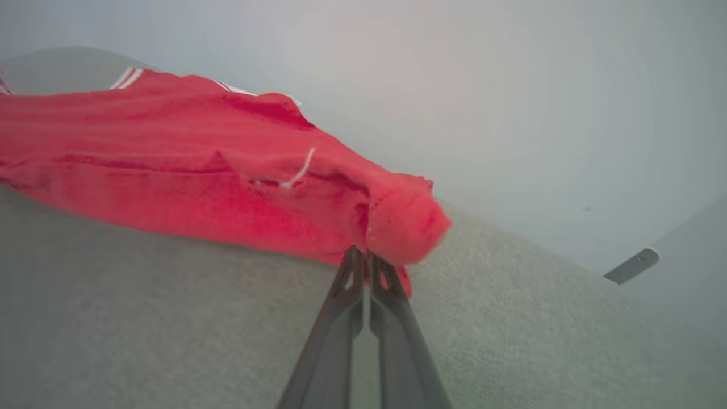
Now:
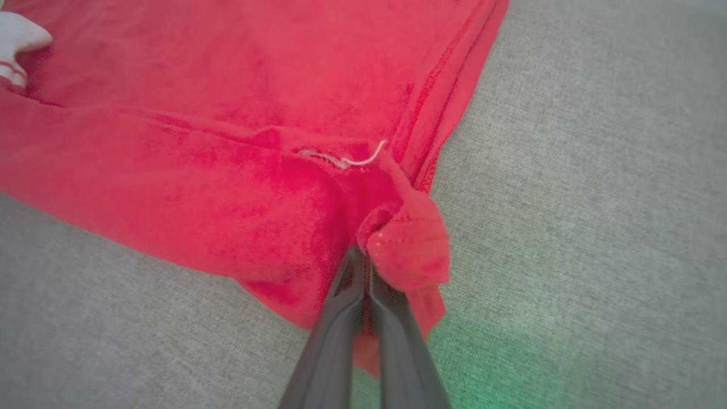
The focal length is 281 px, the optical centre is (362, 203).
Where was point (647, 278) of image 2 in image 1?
out of view
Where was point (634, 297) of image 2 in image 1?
out of view
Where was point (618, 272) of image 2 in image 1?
out of view
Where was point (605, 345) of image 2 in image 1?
out of view
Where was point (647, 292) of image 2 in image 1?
out of view
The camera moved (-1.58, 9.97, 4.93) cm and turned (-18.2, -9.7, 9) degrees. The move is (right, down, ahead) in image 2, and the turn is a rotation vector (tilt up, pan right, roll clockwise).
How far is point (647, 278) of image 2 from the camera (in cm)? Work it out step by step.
Match in image 1: out of view, so can't triangulate
Depth ≈ 10.3 cm
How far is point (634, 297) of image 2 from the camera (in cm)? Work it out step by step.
Match in image 1: out of view, so can't triangulate
Depth ≈ 10.1 cm
